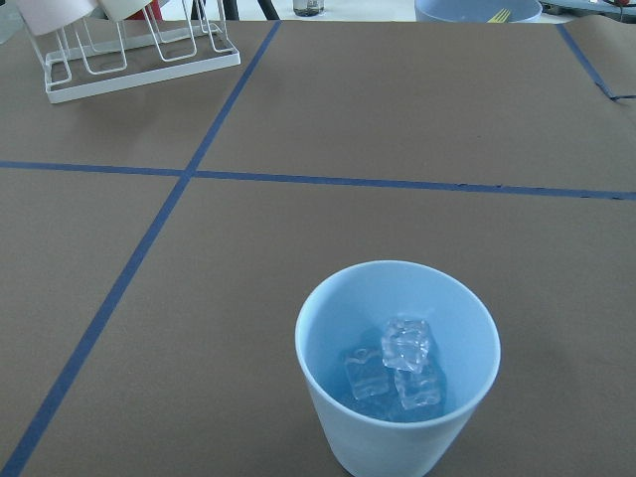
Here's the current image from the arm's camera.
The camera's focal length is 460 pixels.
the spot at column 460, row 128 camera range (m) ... 0.450
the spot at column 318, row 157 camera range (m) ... 0.424
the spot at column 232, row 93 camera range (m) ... 0.526
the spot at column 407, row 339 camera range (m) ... 0.212
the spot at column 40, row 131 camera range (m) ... 0.480
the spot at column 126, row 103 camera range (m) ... 0.517
